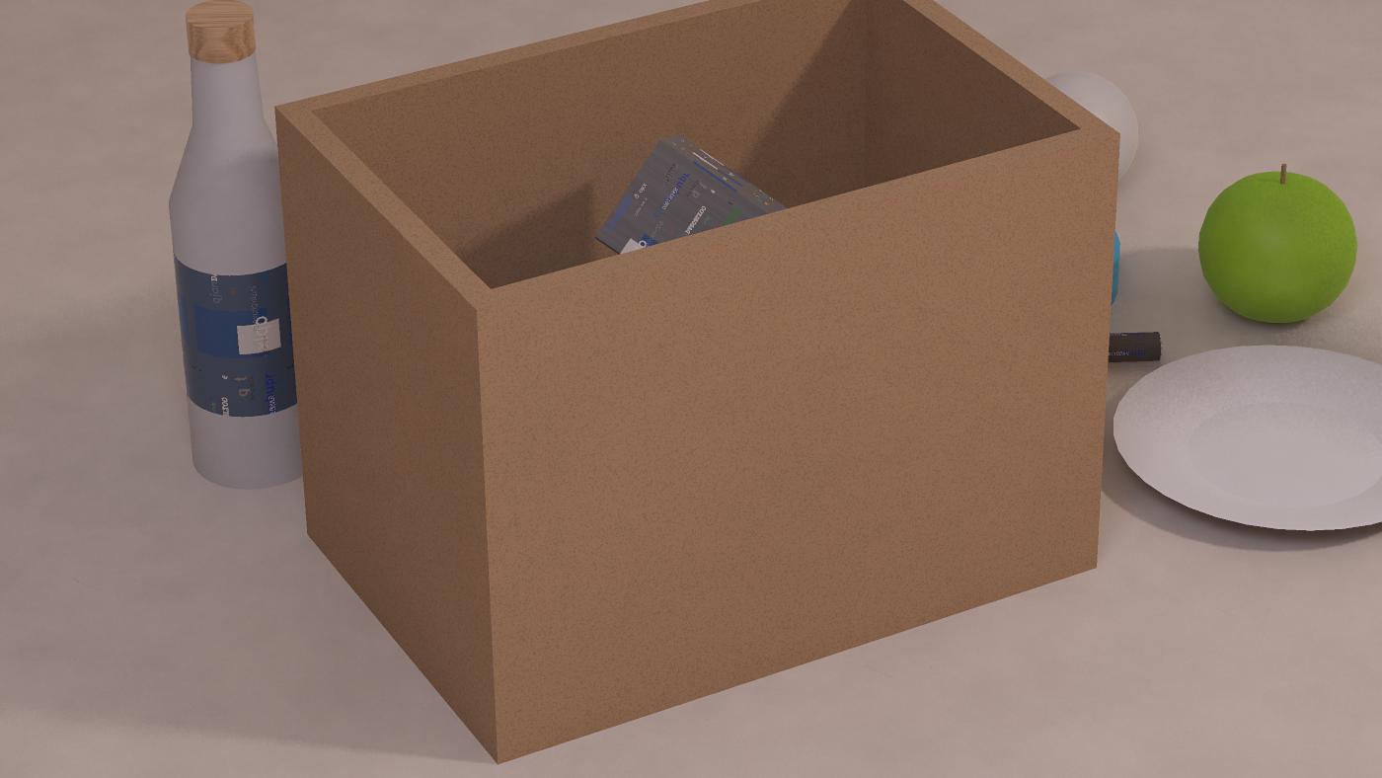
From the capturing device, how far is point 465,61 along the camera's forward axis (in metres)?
1.640

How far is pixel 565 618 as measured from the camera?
155.0cm

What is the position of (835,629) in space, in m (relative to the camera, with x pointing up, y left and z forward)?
(-0.104, -0.063, 1.628)

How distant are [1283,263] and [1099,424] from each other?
22.5cm

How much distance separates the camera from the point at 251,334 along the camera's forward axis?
5.610ft

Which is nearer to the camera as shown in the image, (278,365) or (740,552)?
(740,552)

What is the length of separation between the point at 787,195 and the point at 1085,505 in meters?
0.209

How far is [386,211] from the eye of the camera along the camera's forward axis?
1.524 meters

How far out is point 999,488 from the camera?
5.370 ft

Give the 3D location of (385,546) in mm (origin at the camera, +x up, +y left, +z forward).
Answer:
(-68, 133, 1625)

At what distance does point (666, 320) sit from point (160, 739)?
0.952 ft

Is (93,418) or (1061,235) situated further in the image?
(93,418)

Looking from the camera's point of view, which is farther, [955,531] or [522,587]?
[955,531]

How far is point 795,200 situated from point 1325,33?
0.524m

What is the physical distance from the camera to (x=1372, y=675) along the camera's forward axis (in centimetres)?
161.6

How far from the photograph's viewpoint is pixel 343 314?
5.237 ft

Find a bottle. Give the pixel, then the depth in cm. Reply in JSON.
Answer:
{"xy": [233, 265], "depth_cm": 169.0}

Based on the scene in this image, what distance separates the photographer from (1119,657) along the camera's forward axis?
5.349 ft
